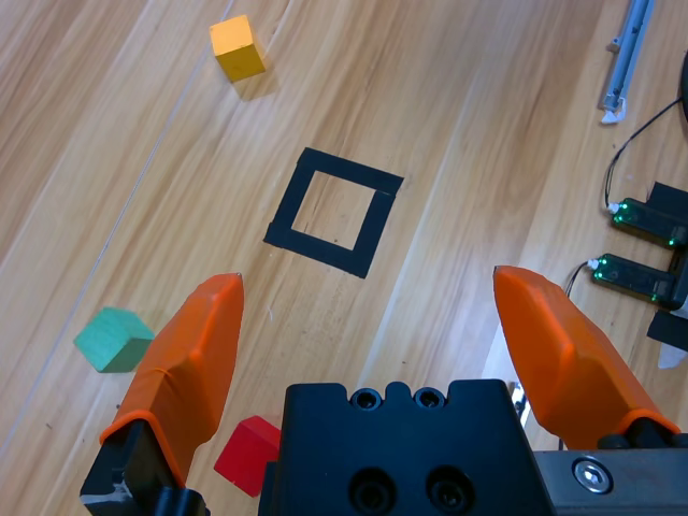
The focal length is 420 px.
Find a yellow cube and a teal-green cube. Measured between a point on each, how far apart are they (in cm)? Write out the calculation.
Yellow cube: pixel (238, 48), depth ≈ 40.6 cm
Teal-green cube: pixel (113, 339), depth ≈ 35.4 cm
Offset across the image ≈ 28.6 cm
Depth offset = 40.6 - 35.4 = 5.2 cm
Distance = sqrt(offset across the image^2 + depth offset^2) = sqrt(28.6^2 + 5.2^2) = 29.1 cm
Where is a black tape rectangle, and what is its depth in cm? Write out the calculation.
Pixel: (334, 211)
Opposite edges: (285, 192), (383, 228)
Size in the image = sqrt((383 - 285)^2 + (228 - 192)^2) = 104 px
Real size ≈ 10.1 cm
Distance = focal length * real size / size in the image = 420 * 10.1 / 104 = 40.8 cm
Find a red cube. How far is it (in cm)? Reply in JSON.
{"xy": [249, 455], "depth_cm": 31.5}
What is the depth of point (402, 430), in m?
0.072
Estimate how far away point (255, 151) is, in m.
0.422
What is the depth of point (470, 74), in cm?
40.8
